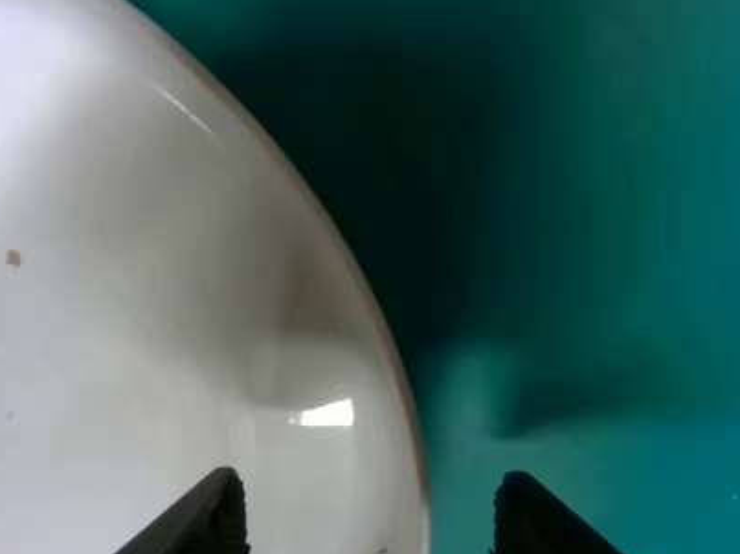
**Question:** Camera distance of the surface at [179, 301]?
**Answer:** About 10.6 cm from the camera.

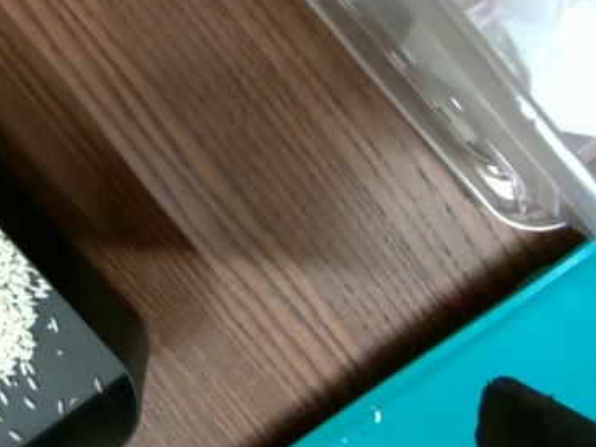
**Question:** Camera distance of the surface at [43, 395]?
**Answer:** About 22.3 cm from the camera.

